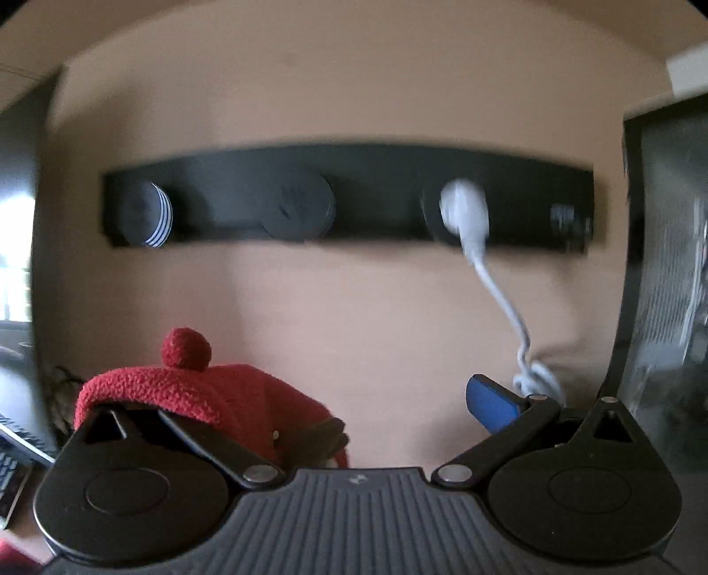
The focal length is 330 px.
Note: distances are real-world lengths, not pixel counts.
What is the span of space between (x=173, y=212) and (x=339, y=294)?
0.547 feet

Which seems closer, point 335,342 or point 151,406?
point 151,406

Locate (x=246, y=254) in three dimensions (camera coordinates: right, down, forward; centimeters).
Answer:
(-9.9, -4.2, 27.8)

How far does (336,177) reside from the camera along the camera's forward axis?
24.2 cm

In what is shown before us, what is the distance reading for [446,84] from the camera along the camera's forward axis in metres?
0.238

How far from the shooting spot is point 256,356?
0.986 ft

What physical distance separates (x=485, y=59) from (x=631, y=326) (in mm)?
261

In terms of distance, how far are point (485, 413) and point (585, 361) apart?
248 millimetres

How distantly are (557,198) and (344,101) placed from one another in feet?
0.649

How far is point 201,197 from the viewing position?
25.0 centimetres

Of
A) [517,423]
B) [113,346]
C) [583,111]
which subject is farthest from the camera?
[113,346]

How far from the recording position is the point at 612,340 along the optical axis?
272 mm

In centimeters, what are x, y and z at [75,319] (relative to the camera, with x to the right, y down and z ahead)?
(-35.6, 2.2, 30.5)

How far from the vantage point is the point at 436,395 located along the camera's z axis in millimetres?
298

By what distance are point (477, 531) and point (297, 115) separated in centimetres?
29.3

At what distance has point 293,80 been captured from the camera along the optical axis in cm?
24.2

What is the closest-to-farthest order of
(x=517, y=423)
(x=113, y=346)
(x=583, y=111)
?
(x=517, y=423) < (x=583, y=111) < (x=113, y=346)

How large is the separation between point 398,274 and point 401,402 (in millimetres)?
121

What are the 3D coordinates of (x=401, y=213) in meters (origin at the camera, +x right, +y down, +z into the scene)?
(0.032, -0.068, 0.245)

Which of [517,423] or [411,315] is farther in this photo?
[411,315]

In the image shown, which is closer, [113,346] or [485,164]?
[485,164]

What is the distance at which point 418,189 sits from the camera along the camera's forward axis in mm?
240

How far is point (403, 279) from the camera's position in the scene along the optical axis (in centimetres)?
27.6
